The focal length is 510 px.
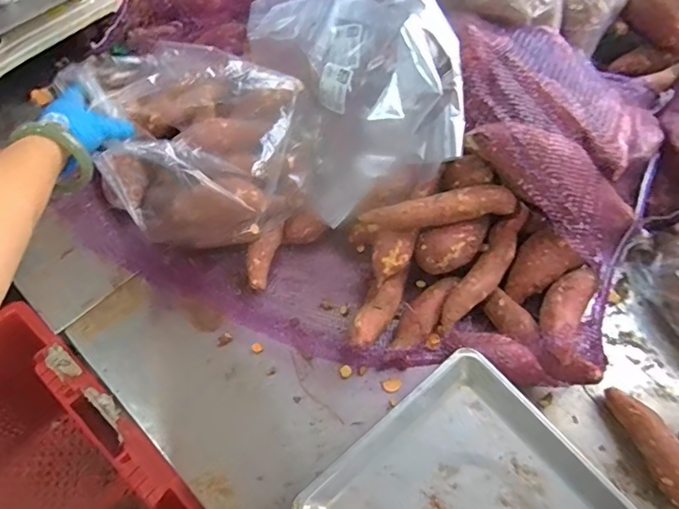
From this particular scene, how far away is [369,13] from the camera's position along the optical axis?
66.2 cm

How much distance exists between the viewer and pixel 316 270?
67.7cm

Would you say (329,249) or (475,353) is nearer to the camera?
(475,353)

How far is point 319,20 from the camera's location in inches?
26.62

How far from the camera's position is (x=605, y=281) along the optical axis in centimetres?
65.4

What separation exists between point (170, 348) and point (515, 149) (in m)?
0.466

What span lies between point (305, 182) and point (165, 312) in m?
0.245

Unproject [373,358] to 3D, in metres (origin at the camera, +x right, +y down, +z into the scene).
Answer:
(0.040, 0.124, 0.618)

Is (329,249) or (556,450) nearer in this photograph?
(556,450)

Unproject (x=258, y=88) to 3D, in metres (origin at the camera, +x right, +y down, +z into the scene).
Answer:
(-0.101, -0.205, 0.624)

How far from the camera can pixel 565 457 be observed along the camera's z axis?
0.503 metres

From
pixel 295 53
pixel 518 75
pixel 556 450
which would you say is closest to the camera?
pixel 556 450

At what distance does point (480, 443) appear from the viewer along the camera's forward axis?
1.653 feet

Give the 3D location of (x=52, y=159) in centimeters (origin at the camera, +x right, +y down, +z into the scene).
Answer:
(-26.5, -8.7, 44.9)

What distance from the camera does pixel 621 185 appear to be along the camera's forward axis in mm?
646

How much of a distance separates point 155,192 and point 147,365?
8.83 inches

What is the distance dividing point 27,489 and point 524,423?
2.625ft

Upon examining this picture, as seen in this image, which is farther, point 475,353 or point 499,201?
point 499,201

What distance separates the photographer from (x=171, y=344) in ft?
1.995

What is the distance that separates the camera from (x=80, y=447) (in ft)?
2.805

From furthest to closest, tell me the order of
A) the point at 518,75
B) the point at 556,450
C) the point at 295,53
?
the point at 295,53
the point at 518,75
the point at 556,450

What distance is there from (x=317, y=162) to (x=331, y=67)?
0.125 m

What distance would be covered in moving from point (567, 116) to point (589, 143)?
42 millimetres
